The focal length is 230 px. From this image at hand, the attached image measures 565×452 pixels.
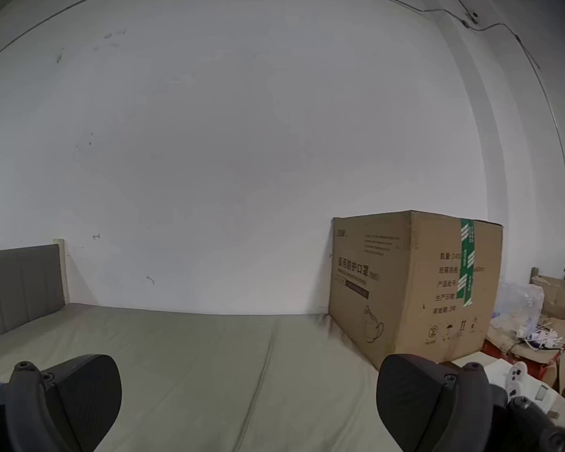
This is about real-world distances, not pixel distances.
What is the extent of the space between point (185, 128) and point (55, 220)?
0.959 meters

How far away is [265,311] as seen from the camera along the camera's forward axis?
43.49 inches

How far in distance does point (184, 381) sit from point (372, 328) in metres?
0.618

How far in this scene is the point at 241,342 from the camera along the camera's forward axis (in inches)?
30.25

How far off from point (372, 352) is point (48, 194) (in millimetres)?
1846

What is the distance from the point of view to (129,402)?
34.7 cm

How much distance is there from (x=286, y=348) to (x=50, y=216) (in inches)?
58.90

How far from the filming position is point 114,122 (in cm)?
97.5

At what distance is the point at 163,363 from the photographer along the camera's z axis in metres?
0.557

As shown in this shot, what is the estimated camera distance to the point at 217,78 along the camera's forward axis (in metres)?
1.075

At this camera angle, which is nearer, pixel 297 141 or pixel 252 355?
pixel 252 355

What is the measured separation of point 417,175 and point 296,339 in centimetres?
113.8

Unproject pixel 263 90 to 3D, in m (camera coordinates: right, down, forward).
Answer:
(-0.078, -0.731, 1.114)

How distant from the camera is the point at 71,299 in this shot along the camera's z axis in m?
0.907

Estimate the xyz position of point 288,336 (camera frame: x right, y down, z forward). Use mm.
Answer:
(34, 436, 848)

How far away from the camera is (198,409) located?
39.1 centimetres

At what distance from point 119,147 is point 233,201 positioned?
0.706m

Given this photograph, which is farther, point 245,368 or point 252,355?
point 252,355

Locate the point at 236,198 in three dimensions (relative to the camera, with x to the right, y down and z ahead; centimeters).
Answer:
(-21.7, -13.4, 108.9)

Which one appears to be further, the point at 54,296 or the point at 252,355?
the point at 54,296

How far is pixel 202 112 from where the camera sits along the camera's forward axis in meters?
1.062

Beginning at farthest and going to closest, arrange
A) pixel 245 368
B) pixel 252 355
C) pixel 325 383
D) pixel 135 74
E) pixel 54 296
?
pixel 135 74, pixel 54 296, pixel 252 355, pixel 245 368, pixel 325 383

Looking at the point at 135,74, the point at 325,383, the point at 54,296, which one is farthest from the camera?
the point at 135,74
